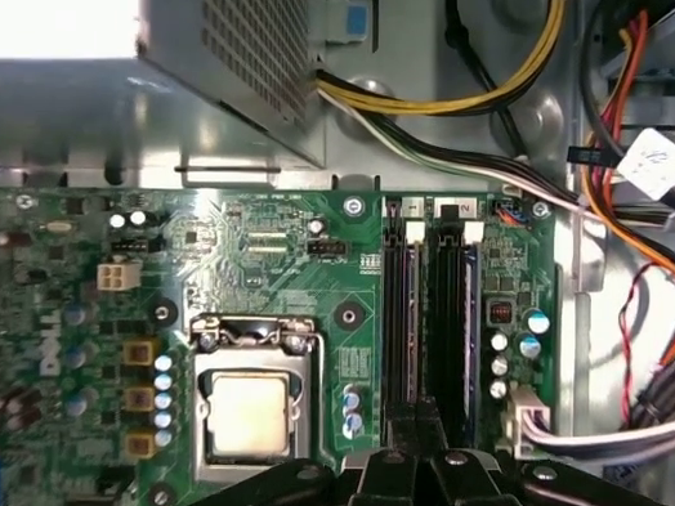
[request] Tell me if the processor socket at <251, 411> would slide into a 2 centimeters opening without touching the sides. (Y/N)
[reply] N
[request] what is distance of the processor socket at <251, 411> to the camera
I need it in cm. Just the number.
[reply] 19.7
